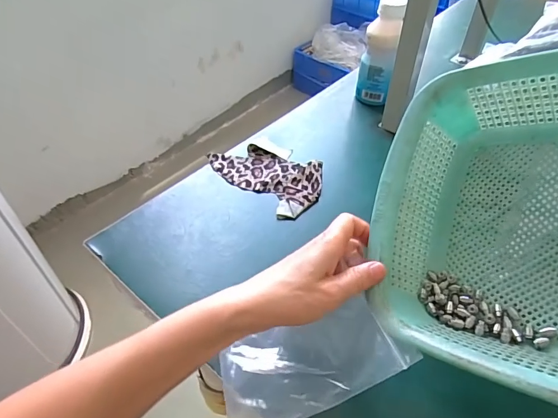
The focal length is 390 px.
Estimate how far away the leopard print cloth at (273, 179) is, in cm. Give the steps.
Endpoints: (208, 153), (296, 219)
True size ~ 15.0 cm
Size in the image = sqrt((296 - 208)**2 + (219 - 153)**2) = 110 px
Distance = focal length * true size / size in the image = 390 * 15.0 / 110 = 53.2 cm
